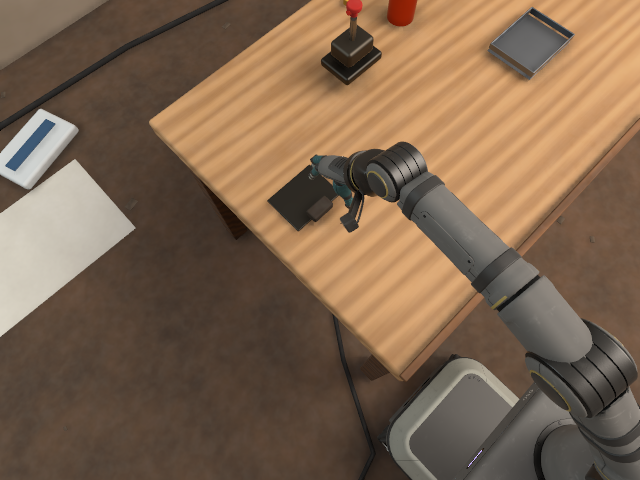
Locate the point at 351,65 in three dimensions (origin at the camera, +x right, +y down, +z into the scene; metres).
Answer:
(0.077, -0.428, 1.067)

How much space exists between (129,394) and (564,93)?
5.695 ft

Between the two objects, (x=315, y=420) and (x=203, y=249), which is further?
(x=203, y=249)

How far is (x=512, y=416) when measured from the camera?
0.806 meters

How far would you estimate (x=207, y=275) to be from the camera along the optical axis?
1794 millimetres

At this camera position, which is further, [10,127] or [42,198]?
[10,127]

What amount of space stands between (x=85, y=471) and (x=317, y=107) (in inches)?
58.94

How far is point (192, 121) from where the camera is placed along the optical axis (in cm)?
112.5

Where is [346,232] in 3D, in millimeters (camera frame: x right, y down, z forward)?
(61, -17, 1008)

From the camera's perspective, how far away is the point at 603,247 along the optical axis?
1.792 m

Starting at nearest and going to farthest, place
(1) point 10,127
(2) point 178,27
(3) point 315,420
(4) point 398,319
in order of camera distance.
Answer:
1. (4) point 398,319
2. (3) point 315,420
3. (1) point 10,127
4. (2) point 178,27

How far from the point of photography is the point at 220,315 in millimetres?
1735

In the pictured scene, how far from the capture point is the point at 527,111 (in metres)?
1.110

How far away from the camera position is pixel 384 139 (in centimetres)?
109.2

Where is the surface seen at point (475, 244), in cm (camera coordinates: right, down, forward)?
(17.7, 0.5, 49.5)

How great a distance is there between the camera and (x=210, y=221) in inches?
73.89

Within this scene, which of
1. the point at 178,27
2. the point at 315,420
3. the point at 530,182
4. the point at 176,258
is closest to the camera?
the point at 530,182

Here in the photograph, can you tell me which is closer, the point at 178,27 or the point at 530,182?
the point at 530,182

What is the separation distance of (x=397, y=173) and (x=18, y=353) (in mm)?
1806

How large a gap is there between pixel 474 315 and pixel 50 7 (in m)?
2.465

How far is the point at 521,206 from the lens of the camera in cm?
102.0

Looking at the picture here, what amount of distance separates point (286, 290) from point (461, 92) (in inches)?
39.31

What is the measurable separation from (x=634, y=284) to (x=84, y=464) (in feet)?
7.213
